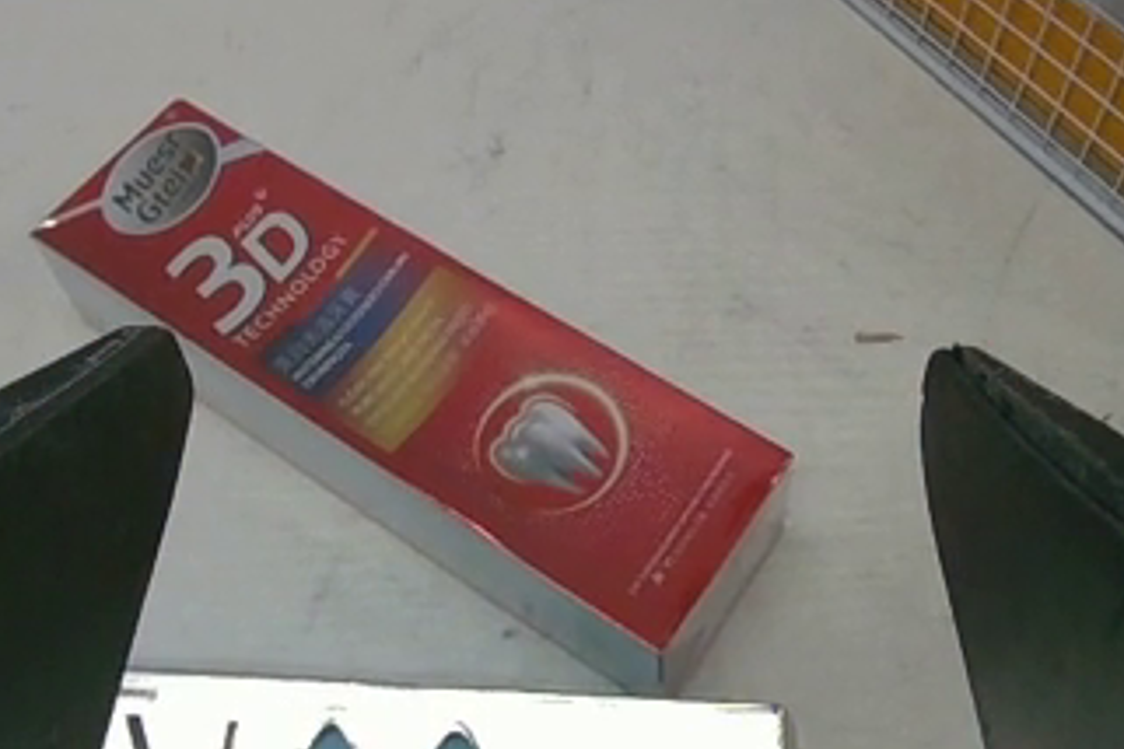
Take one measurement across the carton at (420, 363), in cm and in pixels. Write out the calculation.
Real size ≈ 6.2 cm
Edge pixels: (337, 491), (478, 274)
Apparent size = √((478 − 337)² + (491 − 274)²) = 259 px
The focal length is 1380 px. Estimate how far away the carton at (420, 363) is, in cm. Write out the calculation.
Distance from the camera = focal length × real size ÷ apparent size = 1380 × 6.2 ÷ 259 = 33.0 cm
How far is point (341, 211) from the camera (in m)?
0.350
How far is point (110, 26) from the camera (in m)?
0.447
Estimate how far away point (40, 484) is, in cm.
11.2
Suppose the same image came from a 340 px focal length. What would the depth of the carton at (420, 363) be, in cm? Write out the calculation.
Distance from the camera = focal length × real size ÷ apparent size = 340 × 6.2 ÷ 259 = 8.1 cm
